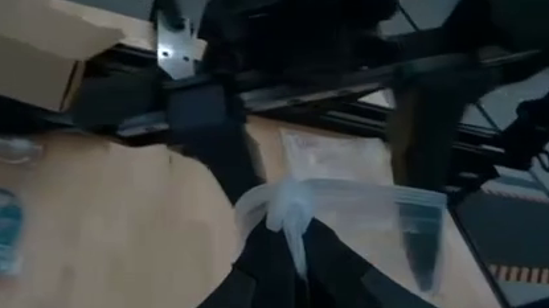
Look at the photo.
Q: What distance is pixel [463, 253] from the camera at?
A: 593 mm.
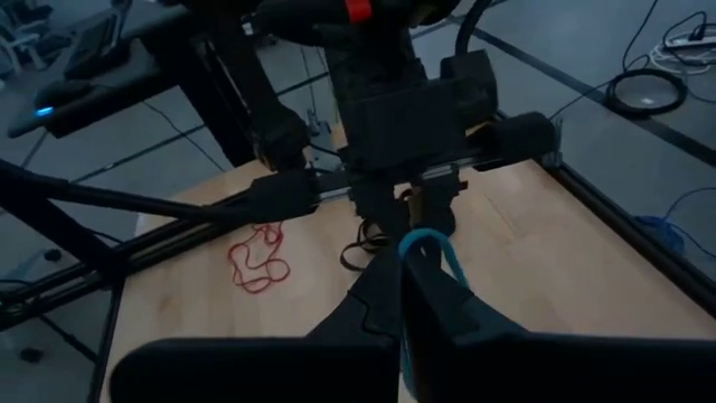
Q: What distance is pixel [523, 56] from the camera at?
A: 2144 mm.
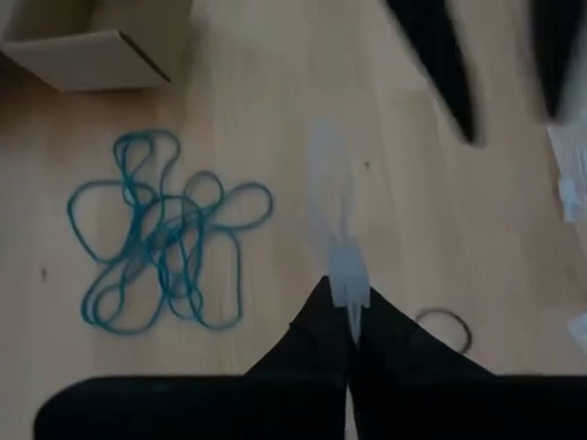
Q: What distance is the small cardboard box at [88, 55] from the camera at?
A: 264 mm.
